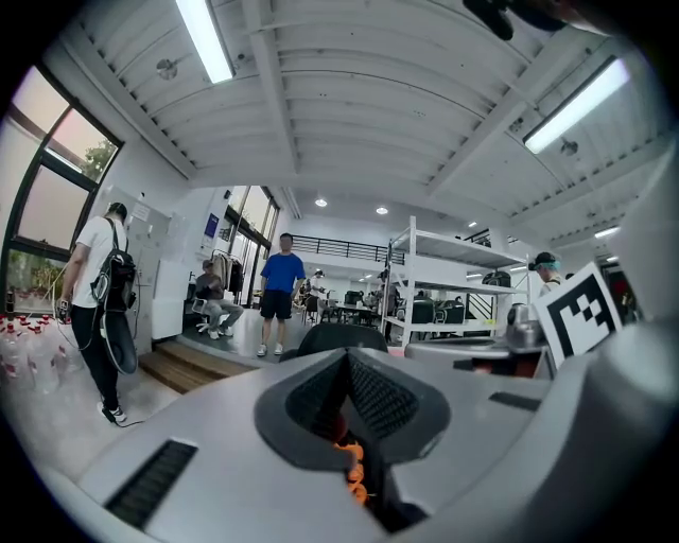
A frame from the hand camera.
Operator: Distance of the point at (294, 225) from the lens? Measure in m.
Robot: Seen from the camera, the point at (294, 225) lies at a depth of 5.989 m.
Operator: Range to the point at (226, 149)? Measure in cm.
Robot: The point at (226, 149) has a depth from the camera of 160.9 cm.
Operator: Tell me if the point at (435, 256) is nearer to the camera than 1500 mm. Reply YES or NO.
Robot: NO.
